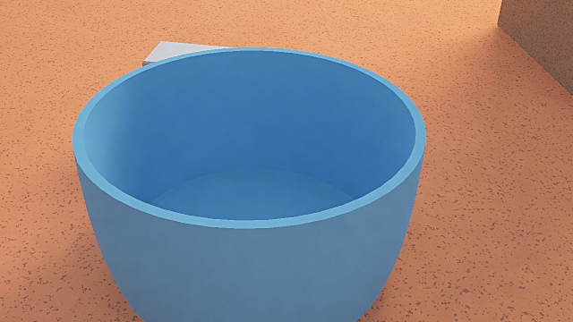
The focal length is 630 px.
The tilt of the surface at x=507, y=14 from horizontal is 90 deg.
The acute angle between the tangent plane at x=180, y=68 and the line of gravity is 0 deg.
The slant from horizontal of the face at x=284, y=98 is 88 deg.
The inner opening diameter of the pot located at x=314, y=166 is 11.4cm.
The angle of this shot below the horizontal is 34 deg.
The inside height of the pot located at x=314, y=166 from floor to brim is 5.7cm.
